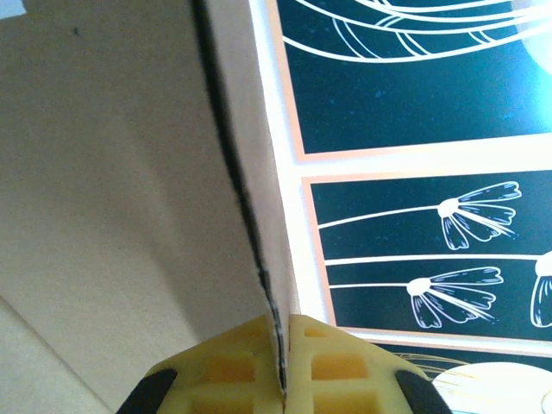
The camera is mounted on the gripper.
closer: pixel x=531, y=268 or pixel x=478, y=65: pixel x=478, y=65
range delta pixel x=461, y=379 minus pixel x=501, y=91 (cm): 30.2
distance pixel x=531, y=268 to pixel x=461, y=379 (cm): 30.3
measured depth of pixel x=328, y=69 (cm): 34.9
